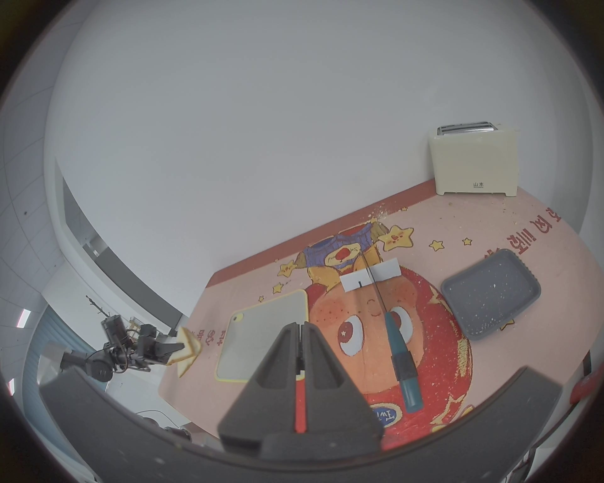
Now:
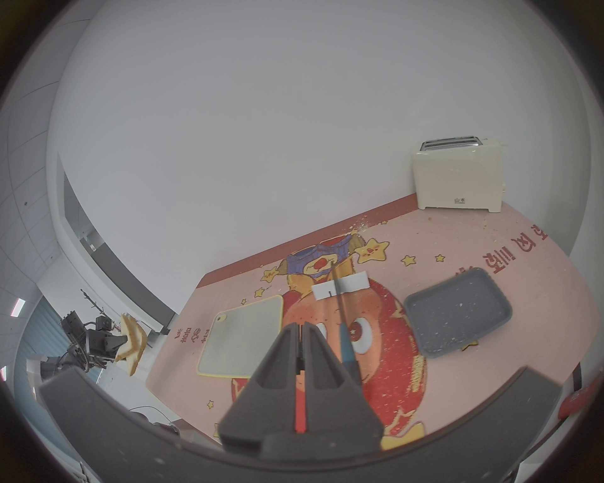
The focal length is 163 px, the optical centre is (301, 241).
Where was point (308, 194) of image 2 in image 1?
[324, 183]
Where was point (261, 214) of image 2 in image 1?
[273, 206]
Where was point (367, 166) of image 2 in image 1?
[383, 152]
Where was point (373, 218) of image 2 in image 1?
[391, 205]
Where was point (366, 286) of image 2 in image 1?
[398, 273]
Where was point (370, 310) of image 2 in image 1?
[405, 298]
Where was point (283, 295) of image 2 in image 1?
[306, 289]
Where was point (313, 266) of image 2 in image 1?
[335, 257]
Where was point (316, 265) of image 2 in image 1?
[339, 256]
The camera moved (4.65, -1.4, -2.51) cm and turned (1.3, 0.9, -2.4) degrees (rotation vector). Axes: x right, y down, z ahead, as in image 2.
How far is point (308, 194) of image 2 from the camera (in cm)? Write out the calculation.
In image 1: (324, 183)
Lens distortion: small
With the camera's turn undone = (324, 183) rotated by (-1.3, -0.9, 2.4) degrees = (324, 188)
Parallax in x = 324 - 308 = 16 px
Pixels from centre = 324 - 301 = 23 px
Depth = (focal length × move right - pixels from centre × move ahead) / parallax = (163 × 4.65 - 23 × (-2.51)) / 16 = (757.95 - (-57.73)) / 16 = 815.68 / 16 = 51.0 cm
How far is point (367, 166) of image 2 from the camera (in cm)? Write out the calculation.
In image 1: (383, 152)
Lens distortion: too large to triangulate
Depth by eye ≈ 43.9 cm
